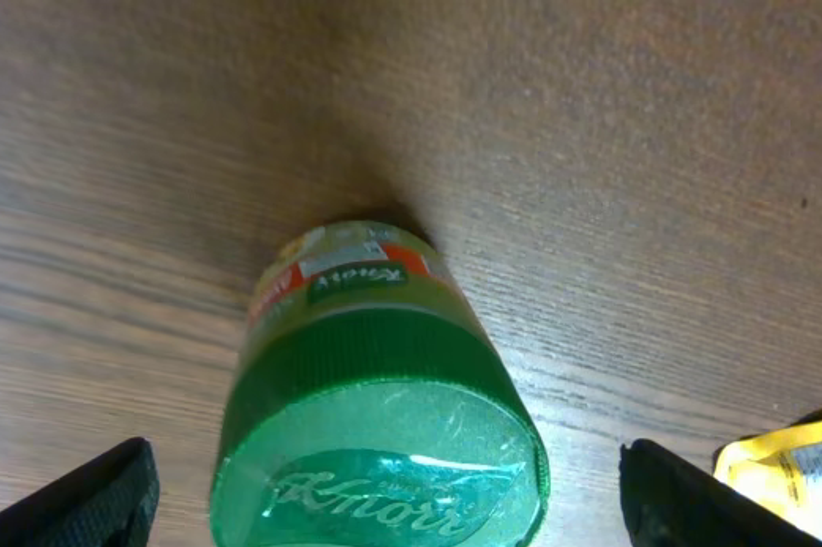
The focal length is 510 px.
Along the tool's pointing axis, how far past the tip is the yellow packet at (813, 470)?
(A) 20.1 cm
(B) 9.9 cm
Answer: B
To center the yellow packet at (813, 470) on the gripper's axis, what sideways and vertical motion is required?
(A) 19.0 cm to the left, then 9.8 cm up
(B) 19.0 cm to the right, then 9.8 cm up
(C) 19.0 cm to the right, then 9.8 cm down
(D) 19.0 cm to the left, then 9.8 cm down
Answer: C
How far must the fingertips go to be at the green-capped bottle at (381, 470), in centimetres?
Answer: 0.3 cm
